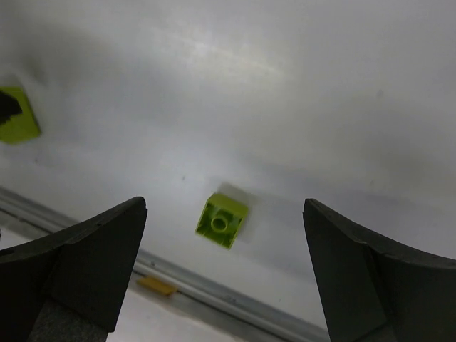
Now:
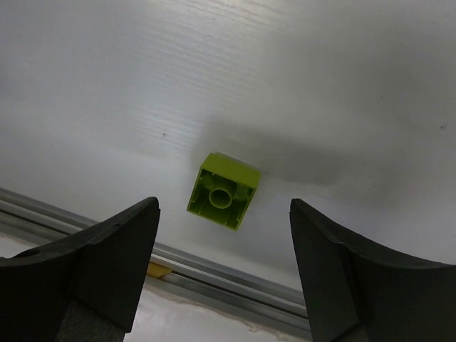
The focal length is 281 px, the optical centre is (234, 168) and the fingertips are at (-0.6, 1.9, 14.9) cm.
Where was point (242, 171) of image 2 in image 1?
[235, 205]
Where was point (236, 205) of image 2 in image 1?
[229, 230]
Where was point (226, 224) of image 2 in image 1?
[222, 244]
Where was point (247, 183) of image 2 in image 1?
[238, 214]
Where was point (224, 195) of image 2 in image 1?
[221, 223]
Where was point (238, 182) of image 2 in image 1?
[232, 213]
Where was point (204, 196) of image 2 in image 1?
[208, 222]
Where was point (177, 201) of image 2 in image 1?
[187, 227]
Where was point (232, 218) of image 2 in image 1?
[226, 240]
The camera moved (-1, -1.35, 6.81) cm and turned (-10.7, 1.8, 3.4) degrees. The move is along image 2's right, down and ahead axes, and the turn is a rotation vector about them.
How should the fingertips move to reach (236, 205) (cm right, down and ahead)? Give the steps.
Same point in image 1: (229, 230)
Lens distortion: small
Corrected for the turn = (229, 230) rotated by (10.7, -1.8, -3.4) degrees = (222, 177)
Shift in y = 177 - 205 = -28 px
Pixels from centre = 177 - 168 = 9 px
Depth = (focal length × move down - pixels from centre × move ahead) / shift = (281 × (-1.35) - 9 × 6.81) / (-28) = (-379.35 - 61.29) / (-28) = -440.64 / (-28) = 15.7 cm
Right of the camera = (x - centre x) × depth / focal length = (236 - 234) × 15.7 / 281 = 0.1 cm
Down from the camera = (y - centre y) × depth / focal length = (205 - 168) × 15.7 / 281 = 2.1 cm
From the fingertips = (right, down, depth) - fingertips = (0.1, 2.1, 15.7) - (-0.6, 1.9, 14.9) = (0.7, 0.2, 0.8) cm
Between the fingers? yes
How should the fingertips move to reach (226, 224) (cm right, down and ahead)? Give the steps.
Same point in image 1: (222, 244)
Lens distortion: small
Corrected for the turn = (222, 244) rotated by (10.7, -1.8, -3.4) degrees = (217, 191)
Shift in y = 191 - 224 = -33 px
Pixels from centre = 191 - 168 = 23 px
Depth = (focal length × move down - pixels from centre × move ahead) / shift = (281 × (-1.35) - 23 × 6.81) / (-33) = (-379.35 - 156.63) / (-33) = -535.98 / (-33) = 16.2 cm
Right of the camera = (x - centre x) × depth / focal length = (226 - 234) × 16.2 / 281 = -0.5 cm
Down from the camera = (y - centre y) × depth / focal length = (224 - 168) × 16.2 / 281 = 3.2 cm
From the fingertips = (right, down, depth) - fingertips = (-0.5, 3.2, 16.2) - (-0.6, 1.9, 14.9) = (0.1, 1.3, 1.3) cm
Between the fingers? no
